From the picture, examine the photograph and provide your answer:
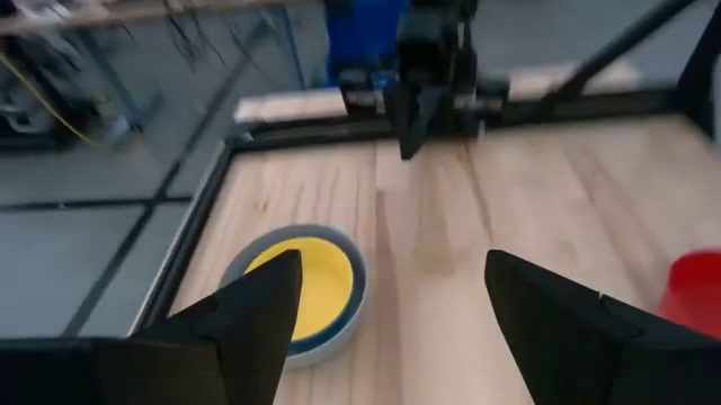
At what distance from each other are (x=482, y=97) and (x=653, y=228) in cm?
28.0

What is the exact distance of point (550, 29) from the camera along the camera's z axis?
2.539m

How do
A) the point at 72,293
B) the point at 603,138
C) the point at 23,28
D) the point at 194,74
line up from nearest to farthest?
the point at 603,138, the point at 72,293, the point at 23,28, the point at 194,74

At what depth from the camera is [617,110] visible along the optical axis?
1.861 ft

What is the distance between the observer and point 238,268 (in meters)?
0.385

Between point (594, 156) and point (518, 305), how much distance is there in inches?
20.96

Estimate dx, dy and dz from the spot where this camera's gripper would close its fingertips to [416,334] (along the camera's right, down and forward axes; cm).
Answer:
(4.4, 11.4, 26.5)

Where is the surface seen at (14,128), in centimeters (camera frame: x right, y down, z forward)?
(-214.5, -47.2, 221.7)

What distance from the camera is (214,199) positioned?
548 mm

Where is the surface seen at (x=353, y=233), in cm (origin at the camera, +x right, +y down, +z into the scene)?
(-1.4, 3.6, 47.6)

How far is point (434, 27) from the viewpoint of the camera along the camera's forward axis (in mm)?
349

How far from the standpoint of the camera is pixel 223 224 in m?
0.515

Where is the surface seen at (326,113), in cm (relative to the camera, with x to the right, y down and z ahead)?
(-6.7, -16.7, 65.7)

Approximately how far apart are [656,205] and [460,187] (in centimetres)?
23.9

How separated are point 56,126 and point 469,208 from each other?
2795 millimetres

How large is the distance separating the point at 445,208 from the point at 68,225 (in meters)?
2.083

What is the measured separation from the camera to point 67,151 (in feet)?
7.584

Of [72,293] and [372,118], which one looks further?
[72,293]

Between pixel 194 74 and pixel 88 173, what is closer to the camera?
pixel 88 173

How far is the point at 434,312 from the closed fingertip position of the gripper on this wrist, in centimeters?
30.2

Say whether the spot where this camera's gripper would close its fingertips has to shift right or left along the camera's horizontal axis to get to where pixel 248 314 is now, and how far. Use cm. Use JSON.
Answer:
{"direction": "left", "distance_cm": 3.2}

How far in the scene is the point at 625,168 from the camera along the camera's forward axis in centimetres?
49.8

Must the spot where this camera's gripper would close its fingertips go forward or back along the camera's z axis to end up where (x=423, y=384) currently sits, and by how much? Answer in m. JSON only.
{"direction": "forward", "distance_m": 0.231}

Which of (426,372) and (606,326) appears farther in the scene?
(426,372)

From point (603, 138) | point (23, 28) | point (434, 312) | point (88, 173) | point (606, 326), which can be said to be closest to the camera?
point (606, 326)

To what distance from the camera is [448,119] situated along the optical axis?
571 millimetres

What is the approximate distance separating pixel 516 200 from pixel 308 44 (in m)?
2.600
